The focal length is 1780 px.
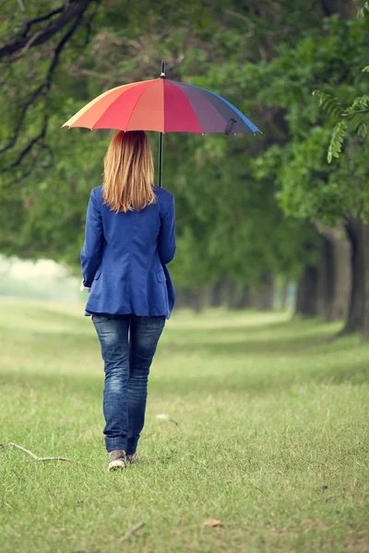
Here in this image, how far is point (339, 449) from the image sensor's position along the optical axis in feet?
44.3

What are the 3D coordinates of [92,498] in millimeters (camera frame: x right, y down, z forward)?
(-555, 1341, 10781)

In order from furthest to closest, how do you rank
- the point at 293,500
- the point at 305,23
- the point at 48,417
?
the point at 305,23 > the point at 48,417 > the point at 293,500

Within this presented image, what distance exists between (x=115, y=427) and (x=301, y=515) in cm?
310

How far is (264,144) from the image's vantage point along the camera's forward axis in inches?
1722

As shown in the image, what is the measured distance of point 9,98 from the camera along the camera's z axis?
1078 inches

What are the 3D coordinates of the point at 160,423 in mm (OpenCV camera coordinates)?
(-240, 1499, 18172)

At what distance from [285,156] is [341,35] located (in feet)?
15.3

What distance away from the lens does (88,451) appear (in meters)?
14.4

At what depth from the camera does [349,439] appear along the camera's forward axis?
14422 mm

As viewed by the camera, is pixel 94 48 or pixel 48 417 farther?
pixel 94 48

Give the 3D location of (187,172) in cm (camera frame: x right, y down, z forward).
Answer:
(8, -245, 4203)

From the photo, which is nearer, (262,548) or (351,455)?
(262,548)

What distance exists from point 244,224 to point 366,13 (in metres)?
23.5

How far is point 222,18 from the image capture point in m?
37.1

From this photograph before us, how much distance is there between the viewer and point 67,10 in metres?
22.0

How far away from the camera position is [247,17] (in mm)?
34625

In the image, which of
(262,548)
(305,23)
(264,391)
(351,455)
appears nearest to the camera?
(262,548)

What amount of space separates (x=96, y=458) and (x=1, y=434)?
98.0 inches

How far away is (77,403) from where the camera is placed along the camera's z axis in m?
21.4

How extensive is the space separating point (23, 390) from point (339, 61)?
28.8 feet

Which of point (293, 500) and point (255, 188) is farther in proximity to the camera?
point (255, 188)

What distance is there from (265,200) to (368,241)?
11455 mm
